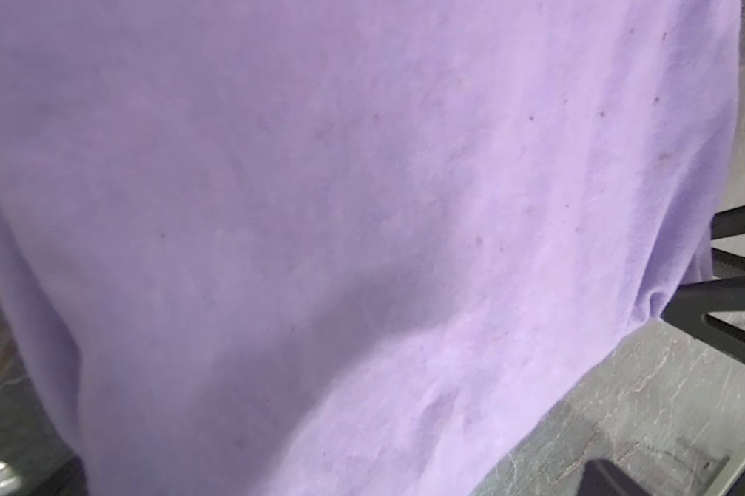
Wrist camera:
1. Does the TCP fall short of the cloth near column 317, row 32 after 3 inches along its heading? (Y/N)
N
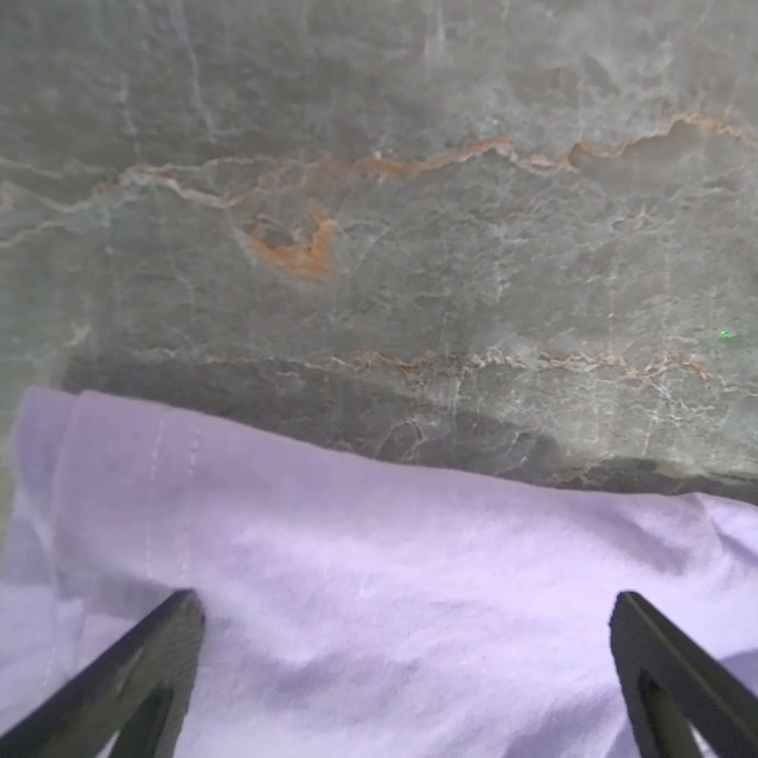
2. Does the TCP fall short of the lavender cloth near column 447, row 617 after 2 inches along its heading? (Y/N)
N
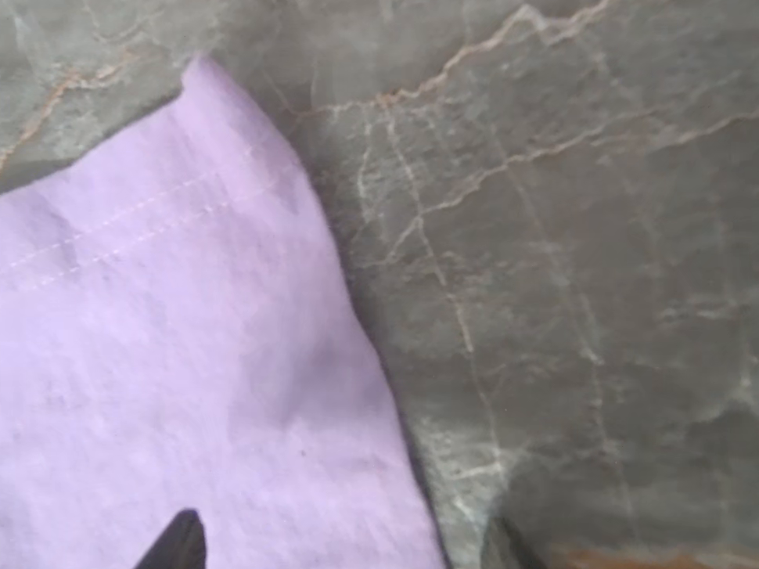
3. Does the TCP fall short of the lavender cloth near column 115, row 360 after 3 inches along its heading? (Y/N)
N
